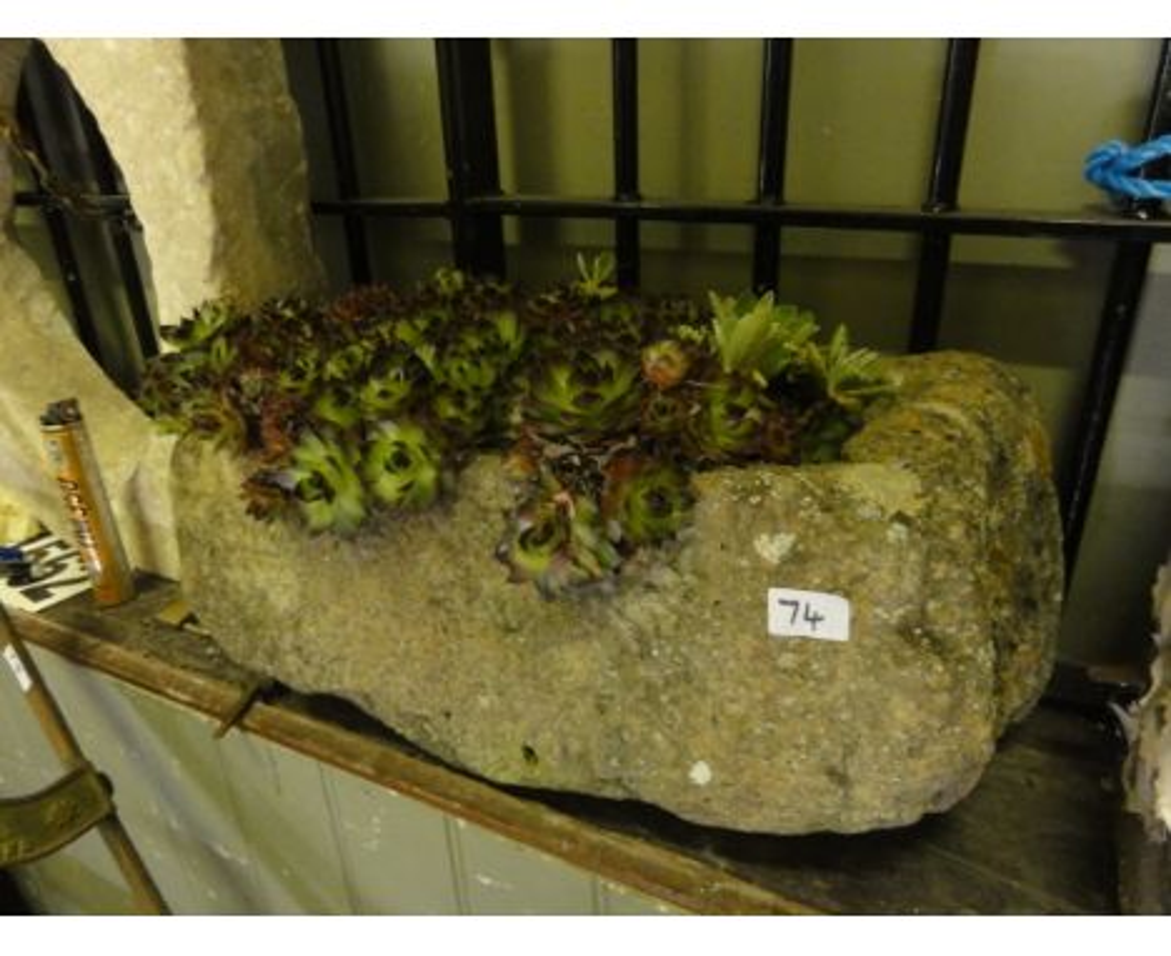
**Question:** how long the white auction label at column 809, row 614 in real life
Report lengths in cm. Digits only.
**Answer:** 4.5

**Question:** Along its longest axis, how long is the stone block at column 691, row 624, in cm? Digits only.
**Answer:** 50.1

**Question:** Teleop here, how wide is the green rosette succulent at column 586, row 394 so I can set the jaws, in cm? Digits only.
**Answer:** 6.5

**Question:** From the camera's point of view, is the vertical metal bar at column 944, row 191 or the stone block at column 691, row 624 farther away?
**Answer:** vertical metal bar

